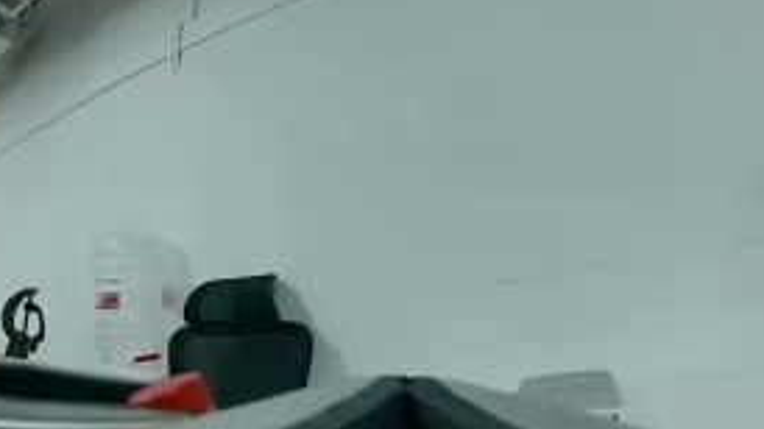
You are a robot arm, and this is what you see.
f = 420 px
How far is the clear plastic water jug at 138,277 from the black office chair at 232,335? 15.7 inches
